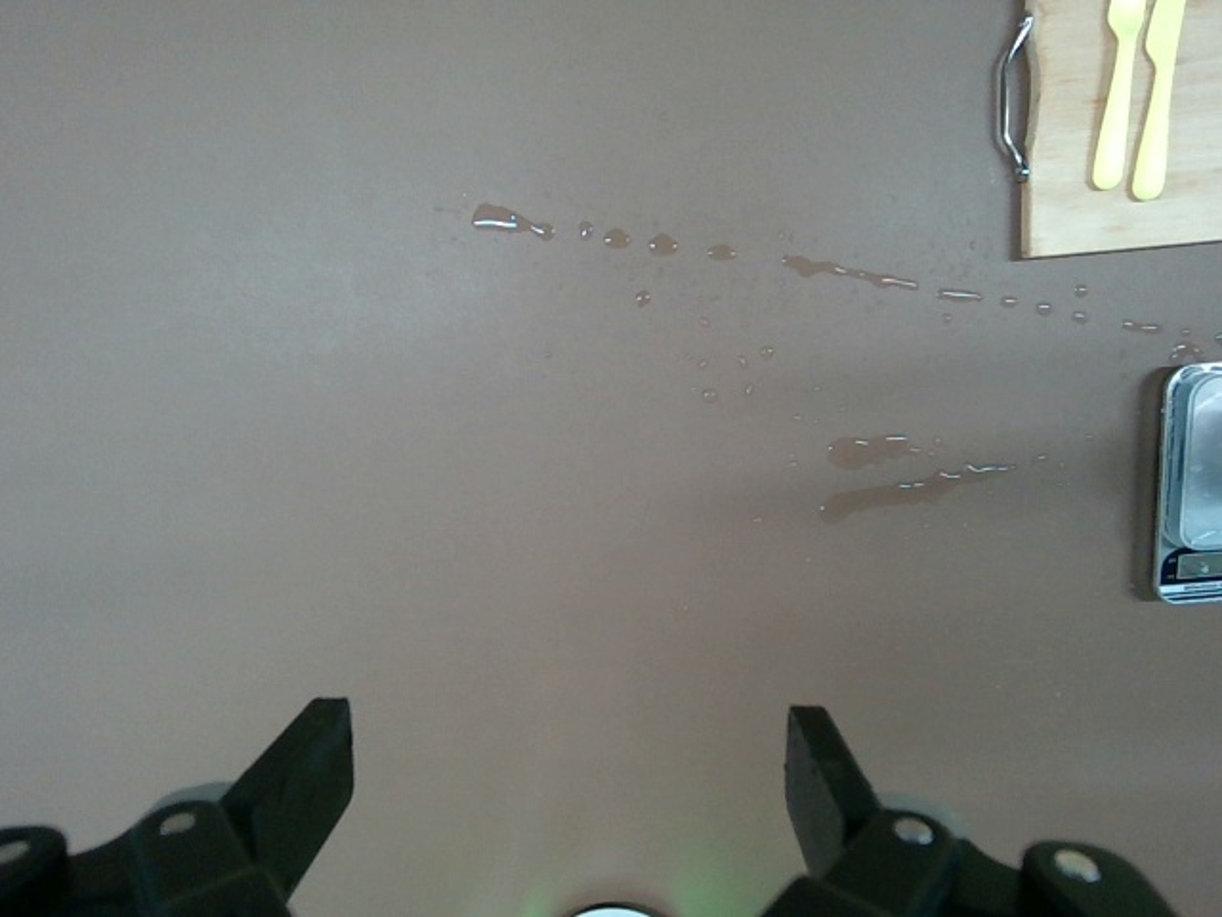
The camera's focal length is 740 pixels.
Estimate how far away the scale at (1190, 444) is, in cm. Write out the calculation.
Physical span ≈ 20.2 cm
Edges: (1187, 367), (1187, 602)
Span in pixels = 602 - 367 = 235 px
Distance from the camera = focal length × physical span / span in pixels = 740 × 20.2 / 235 = 63.6 cm
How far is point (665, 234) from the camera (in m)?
0.582
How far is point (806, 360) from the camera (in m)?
0.603
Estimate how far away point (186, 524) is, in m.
0.629
